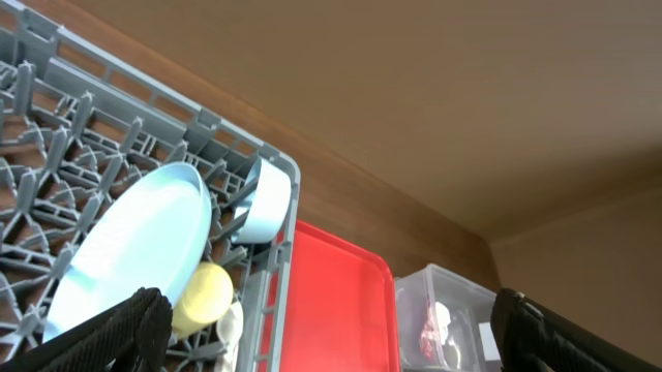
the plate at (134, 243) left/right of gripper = Left
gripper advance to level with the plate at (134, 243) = 18.9 cm
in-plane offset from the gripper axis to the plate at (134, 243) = Left: 18.7 cm and down: 11.5 cm
